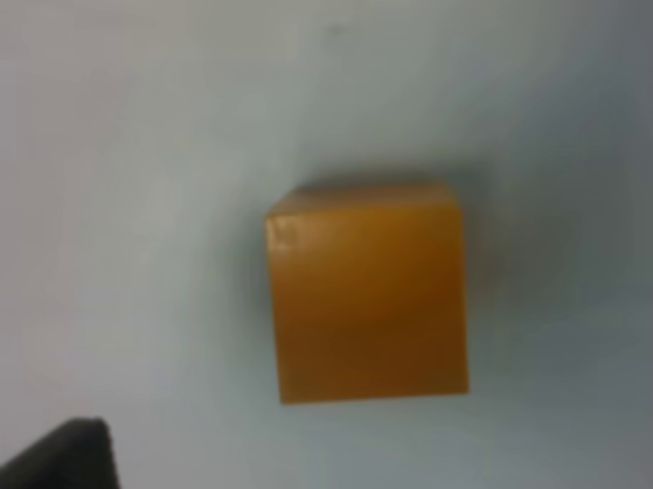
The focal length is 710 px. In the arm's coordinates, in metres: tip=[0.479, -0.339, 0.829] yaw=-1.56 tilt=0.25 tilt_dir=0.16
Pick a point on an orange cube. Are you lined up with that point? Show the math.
Orange cube: at (368, 293)
Going straight down, the gripper lands at: (389, 393)
Gap right in the picture ≈ -0.004 m
Gap up in the picture ≈ 0.021 m
Picture right, in the arm's axes = (cos(yaw), sin(yaw)) = (cos(-1.56), sin(-1.56)) = (0.011, -1.000)
Picture up, in the arm's axes = (-sin(yaw), cos(yaw)) = (1.000, 0.011)
Move = gap right × picture right + gap up × picture up = -0.004 × (0.011, -1.000) + 0.021 × (1.000, 0.011) = (0.021, 0.004) m
Target = tip + move = (0.479, -0.339) + (0.021, 0.004) = (0.500, -0.335) m
Length of the move = √(0.021² + 0.004²) = 0.021 m
Lined up (within 0.02 m)? 0.021 ≥ 0.02, so no
